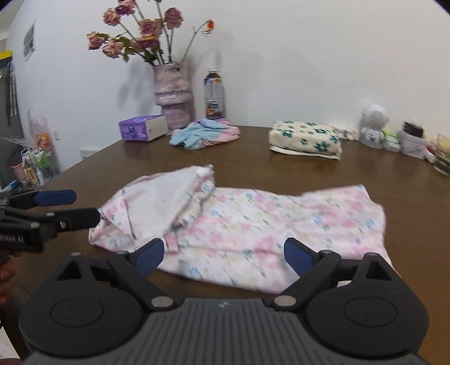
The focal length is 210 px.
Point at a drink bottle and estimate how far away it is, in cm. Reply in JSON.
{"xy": [214, 93], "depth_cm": 63.4}
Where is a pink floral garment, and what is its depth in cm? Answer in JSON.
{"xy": [253, 225], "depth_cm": 24.0}
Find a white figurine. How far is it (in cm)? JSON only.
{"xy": [372, 126], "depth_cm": 50.2}
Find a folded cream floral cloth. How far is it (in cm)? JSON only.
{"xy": [304, 137], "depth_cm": 43.1}
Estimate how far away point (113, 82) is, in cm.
83.4
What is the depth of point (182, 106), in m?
0.691
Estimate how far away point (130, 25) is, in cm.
63.5
